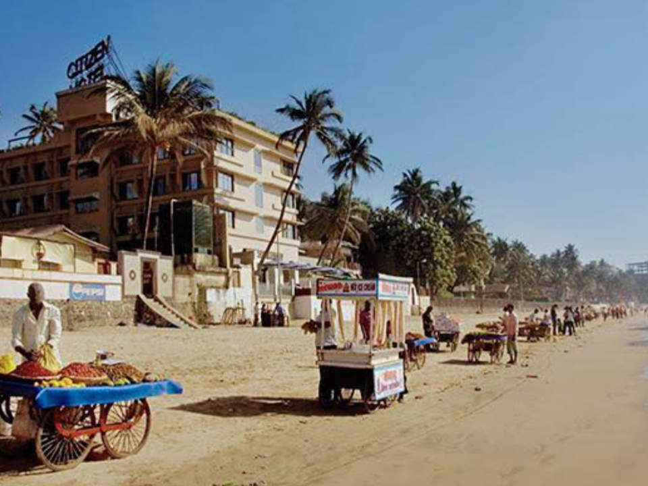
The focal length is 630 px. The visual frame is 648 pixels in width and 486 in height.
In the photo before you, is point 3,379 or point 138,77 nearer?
point 3,379

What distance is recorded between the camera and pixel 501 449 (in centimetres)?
897

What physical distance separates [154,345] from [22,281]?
8.06 meters

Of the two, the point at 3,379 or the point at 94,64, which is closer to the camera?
the point at 3,379

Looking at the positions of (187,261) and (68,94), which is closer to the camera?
(187,261)

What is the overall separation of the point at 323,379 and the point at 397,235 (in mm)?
50277

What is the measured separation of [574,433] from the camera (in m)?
10.2

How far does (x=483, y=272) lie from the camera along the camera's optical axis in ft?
251

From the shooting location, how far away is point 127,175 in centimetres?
4739

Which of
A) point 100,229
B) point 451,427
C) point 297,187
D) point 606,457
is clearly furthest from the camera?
point 297,187

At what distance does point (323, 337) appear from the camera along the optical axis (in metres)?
12.4

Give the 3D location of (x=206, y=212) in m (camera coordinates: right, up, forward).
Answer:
(-7.39, 1.90, 39.76)

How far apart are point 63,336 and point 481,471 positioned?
18.4 m

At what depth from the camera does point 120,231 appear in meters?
46.8

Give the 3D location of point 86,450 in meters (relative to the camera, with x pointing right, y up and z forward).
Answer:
(-2.83, -2.47, 7.53)

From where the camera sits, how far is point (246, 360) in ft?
61.9

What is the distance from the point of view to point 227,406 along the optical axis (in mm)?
11752

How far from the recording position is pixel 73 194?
159ft

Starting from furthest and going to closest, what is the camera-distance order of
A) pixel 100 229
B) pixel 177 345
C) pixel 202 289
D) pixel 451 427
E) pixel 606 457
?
1. pixel 100 229
2. pixel 202 289
3. pixel 177 345
4. pixel 451 427
5. pixel 606 457

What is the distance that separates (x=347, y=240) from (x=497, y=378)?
48222mm

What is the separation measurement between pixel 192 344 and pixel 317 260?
3434 centimetres

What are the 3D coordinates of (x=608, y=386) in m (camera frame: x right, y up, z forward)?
(7.32, -3.69, 16.02)

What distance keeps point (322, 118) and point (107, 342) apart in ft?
95.2
